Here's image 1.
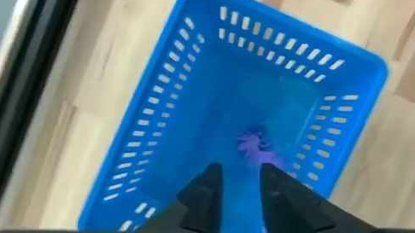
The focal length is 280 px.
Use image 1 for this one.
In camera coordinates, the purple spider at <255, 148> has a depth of 195 millimetres.
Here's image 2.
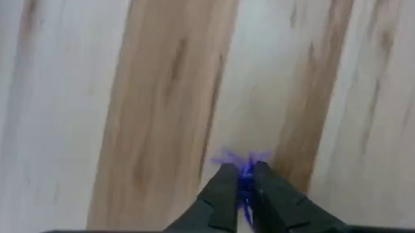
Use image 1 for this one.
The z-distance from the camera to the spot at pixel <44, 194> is 213 millimetres.
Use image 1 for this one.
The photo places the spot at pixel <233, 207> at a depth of 196 millimetres.
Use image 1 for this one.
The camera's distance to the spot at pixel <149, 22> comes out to 207 millimetres.
